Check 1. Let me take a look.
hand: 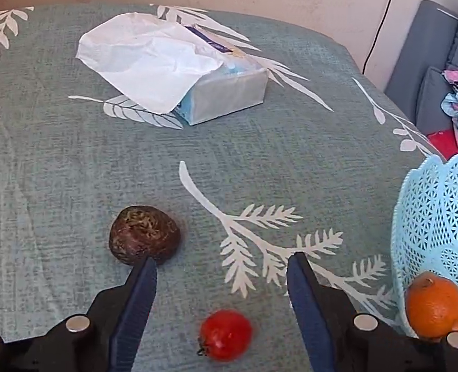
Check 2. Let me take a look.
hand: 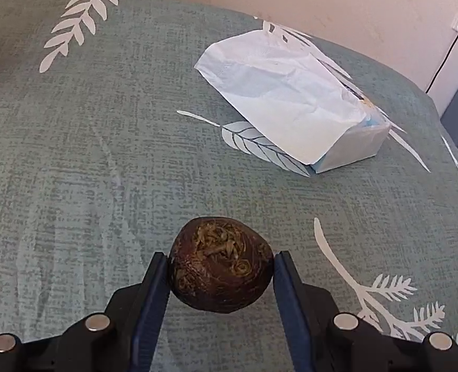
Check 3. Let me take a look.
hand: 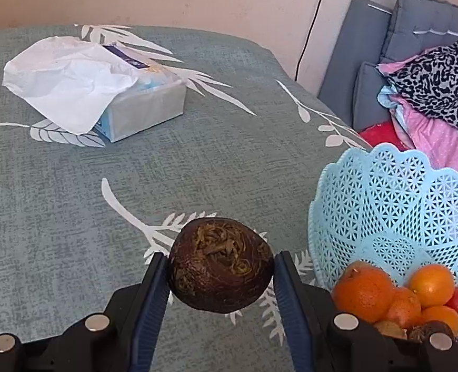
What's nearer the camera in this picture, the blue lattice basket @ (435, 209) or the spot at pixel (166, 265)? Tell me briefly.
Looks like the spot at pixel (166, 265).
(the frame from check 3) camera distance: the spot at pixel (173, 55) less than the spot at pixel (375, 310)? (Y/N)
N
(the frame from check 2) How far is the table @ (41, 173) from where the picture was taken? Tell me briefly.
The table @ (41, 173) sits about 0.173 m away.
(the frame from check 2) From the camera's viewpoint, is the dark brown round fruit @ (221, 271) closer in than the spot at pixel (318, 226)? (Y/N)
Y
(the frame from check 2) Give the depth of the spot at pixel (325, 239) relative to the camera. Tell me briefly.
Close to 0.206 m.
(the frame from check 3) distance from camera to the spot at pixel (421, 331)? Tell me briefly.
It's roughly 0.155 m from the lens.
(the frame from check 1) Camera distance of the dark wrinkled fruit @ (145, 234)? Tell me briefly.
Looks like 0.172 m.
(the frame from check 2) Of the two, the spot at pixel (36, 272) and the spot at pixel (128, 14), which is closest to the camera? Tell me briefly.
The spot at pixel (36, 272) is in front.
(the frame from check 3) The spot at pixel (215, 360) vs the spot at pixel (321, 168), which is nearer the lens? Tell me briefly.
The spot at pixel (215, 360) is closest.
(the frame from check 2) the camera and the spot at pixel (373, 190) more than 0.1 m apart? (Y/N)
Y
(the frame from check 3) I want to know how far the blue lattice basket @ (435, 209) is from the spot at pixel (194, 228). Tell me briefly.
That's roughly 0.257 m.
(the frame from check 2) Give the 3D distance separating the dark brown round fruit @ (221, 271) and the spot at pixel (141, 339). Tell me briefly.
0.042 m
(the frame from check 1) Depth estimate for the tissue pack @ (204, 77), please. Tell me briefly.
Maybe 0.242 m.
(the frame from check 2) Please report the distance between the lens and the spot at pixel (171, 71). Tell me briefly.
0.282 m or so.
